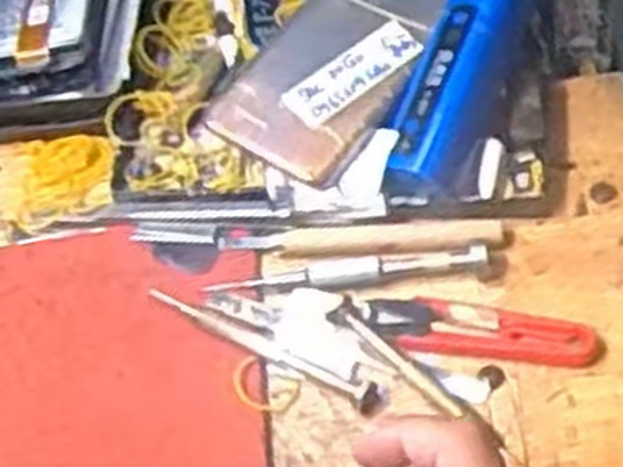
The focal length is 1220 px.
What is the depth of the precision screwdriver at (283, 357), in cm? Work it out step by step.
Edges: (158, 290), (379, 408)
True size across the view ≈ 10.6 cm
Size in the image = √((379 - 158)² + (408 - 290)²) = 251 px
Distance = focal length · true size / size in the image = 1220 · 10.6 / 251 = 51.5 cm
